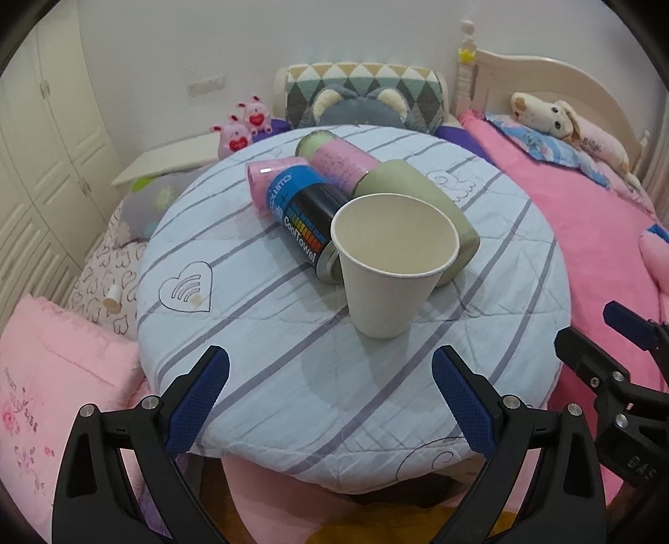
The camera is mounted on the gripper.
Of the two, the black-and-blue can @ (305, 218) and the pink-labelled jar @ (335, 157), the farther is the pink-labelled jar.
The diamond-patterned cushion @ (364, 84) is at a depth of 82.3 cm.
Of the green tumbler @ (407, 180) and the pink roll @ (261, 184), the one nearer the lens is the green tumbler.
From the camera, the grey plush bear @ (360, 111) is more distant than the round table @ (259, 318) by 58.5 cm.
The depth at pixel (230, 128) is 61.4 cm.
